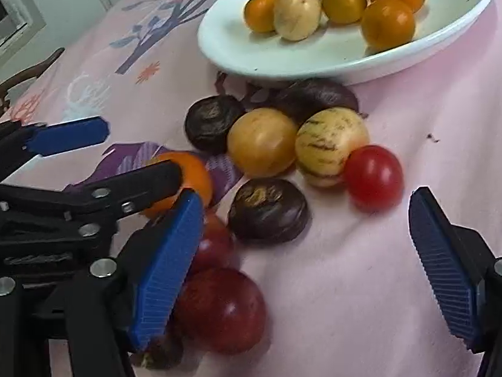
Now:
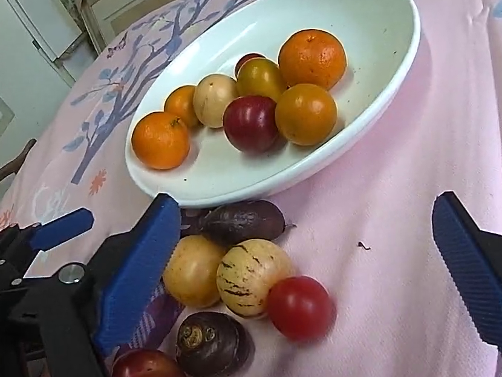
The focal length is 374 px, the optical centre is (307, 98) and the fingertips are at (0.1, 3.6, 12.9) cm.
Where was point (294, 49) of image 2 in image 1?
out of view
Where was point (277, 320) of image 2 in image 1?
[353, 184]
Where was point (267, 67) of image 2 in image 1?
out of view
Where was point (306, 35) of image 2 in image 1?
out of view
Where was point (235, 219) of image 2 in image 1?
[321, 90]
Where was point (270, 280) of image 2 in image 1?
[354, 143]
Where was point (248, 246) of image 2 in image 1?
[336, 110]
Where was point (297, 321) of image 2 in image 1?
[373, 187]
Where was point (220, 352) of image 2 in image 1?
[282, 213]
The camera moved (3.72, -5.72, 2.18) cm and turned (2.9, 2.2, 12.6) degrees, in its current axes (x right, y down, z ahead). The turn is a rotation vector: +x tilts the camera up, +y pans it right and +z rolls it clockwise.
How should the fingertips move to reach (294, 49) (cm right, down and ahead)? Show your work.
Same point in image 1: out of view, so can't triangulate
Depth ≈ 25.4 cm
Right of the camera = (x - centre x) × depth / focal length = (294 - 307) × 25.4 / 374 = -0.9 cm
Down from the camera = (y - centre y) × depth / focal length = (49 - 98) × 25.4 / 374 = -3.3 cm
Offset = (right, down, depth) - fingertips = (-0.9, -3.3, 25.4) - (0.1, 3.6, 12.9) = (-1.0, -6.9, 12.5) cm
If I closed now, would that point be between the fingertips? no
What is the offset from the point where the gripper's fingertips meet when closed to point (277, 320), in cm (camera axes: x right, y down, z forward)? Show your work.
Same point in image 1: (353, 184)
Lens distortion: too large to triangulate
Depth ≈ 14.3 cm
Right of the camera ≈ -1.3 cm
Down from the camera ≈ 9.8 cm
Offset = (right, down, depth) - fingertips = (-1.3, 9.8, 14.3) - (0.1, 3.6, 12.9) = (-1.4, 6.2, 1.4) cm
If I closed now, would that point be between the fingertips? no
